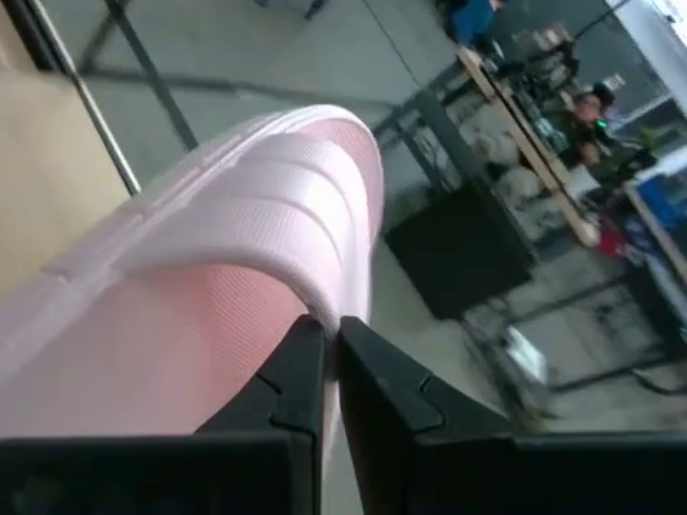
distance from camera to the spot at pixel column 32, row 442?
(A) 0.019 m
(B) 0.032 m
(B)
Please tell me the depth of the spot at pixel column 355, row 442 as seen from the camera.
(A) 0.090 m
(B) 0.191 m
(A)
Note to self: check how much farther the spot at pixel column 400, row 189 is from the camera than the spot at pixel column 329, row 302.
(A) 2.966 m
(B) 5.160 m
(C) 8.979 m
(A)
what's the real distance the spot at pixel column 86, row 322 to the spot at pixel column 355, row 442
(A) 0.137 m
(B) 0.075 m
(B)
